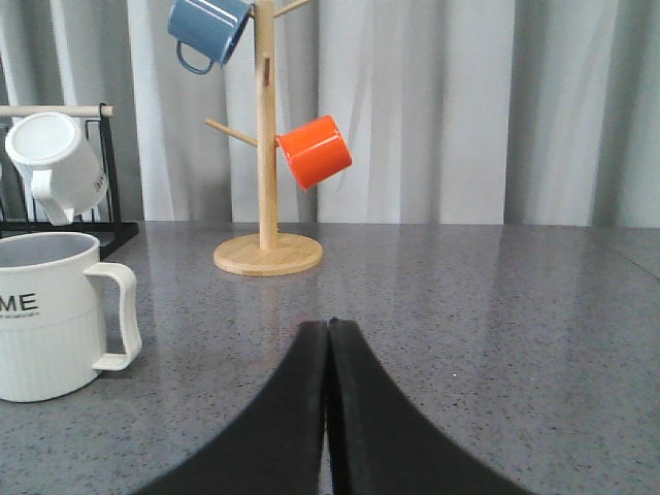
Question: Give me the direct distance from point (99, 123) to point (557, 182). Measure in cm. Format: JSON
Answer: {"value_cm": 62.3}

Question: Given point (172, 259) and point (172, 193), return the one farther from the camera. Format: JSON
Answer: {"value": "point (172, 193)"}

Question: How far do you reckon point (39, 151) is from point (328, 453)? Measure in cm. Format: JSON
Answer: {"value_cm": 46.7}

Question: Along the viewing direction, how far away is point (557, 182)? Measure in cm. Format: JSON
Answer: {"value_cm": 72.9}

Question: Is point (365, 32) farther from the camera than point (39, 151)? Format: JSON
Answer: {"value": true}

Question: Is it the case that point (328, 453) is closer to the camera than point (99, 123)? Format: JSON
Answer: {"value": true}

